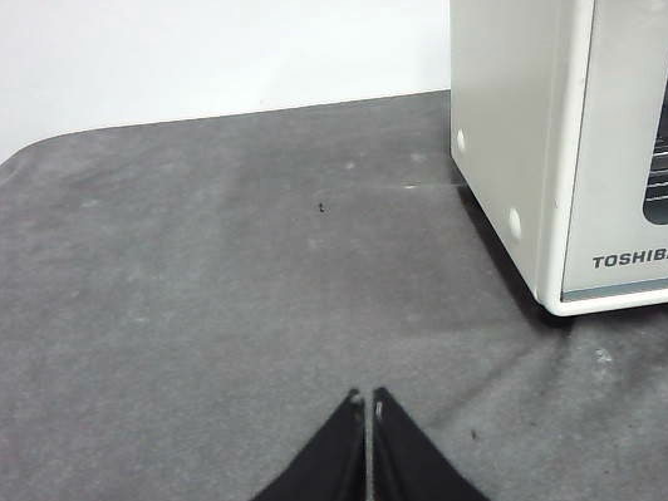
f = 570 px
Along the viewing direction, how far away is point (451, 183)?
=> About 468 millimeters.
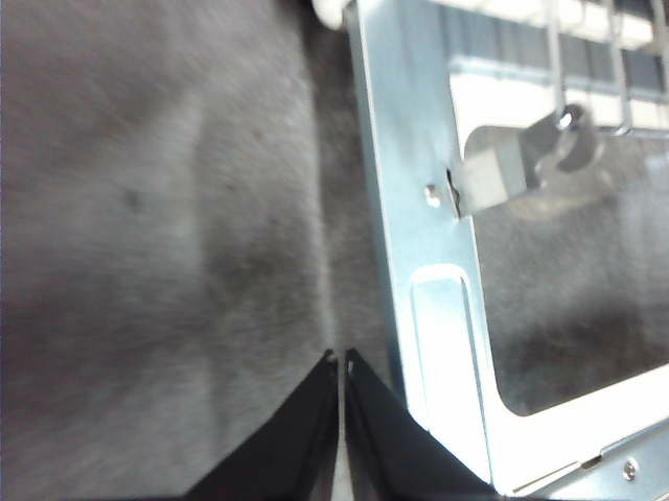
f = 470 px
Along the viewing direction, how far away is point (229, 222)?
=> About 142 millimeters.
